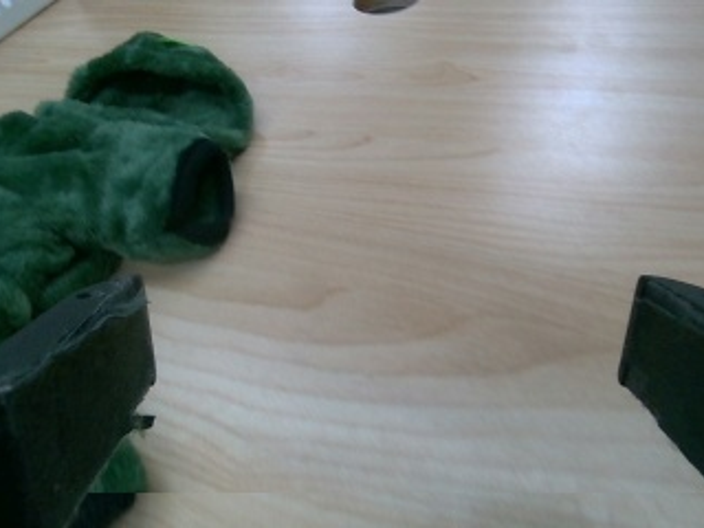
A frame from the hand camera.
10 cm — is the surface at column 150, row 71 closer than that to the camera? no
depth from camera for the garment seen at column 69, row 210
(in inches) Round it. approx. 8 in
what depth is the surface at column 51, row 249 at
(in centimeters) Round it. approx. 21 cm
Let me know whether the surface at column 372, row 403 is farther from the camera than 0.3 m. no
